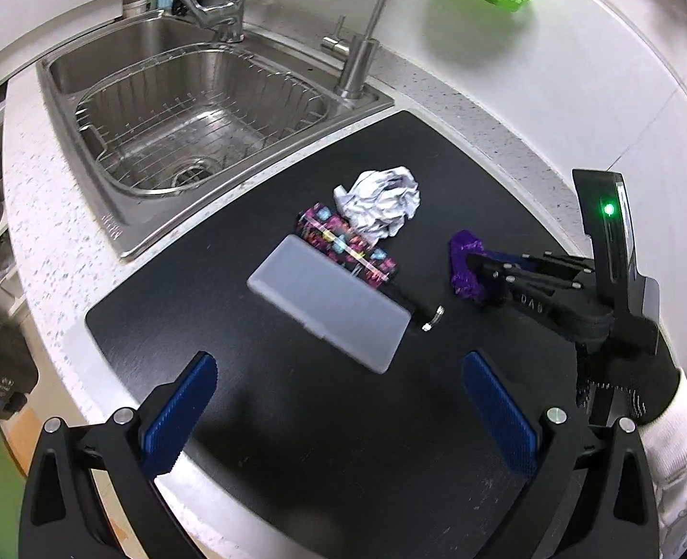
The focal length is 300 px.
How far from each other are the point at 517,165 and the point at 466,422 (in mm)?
365

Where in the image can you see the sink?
(112, 228)

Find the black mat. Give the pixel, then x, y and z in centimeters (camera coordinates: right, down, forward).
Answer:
(289, 415), at (-3.2, 8.2, 16.2)

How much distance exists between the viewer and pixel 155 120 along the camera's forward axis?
14.86 inches

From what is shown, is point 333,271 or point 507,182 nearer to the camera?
point 333,271

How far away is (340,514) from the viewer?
14.1 centimetres

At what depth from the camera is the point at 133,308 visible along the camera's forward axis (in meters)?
0.16

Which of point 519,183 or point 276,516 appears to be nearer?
point 276,516

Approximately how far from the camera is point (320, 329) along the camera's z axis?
18.5 cm

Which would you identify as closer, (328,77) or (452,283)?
(452,283)

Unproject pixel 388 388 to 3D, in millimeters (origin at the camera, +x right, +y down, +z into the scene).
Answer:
(31, 73, 188)

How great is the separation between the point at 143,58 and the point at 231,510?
3.062 feet

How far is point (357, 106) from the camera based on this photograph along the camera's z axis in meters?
0.34

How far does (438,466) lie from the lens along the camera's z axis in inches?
6.72

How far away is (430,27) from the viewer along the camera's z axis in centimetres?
30.0

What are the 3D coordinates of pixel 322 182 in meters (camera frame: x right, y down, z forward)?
(-0.019, -0.086, 0.254)

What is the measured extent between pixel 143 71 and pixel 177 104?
0.10 meters

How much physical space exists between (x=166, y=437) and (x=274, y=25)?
65.9 centimetres

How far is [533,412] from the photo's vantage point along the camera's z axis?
0.07 m
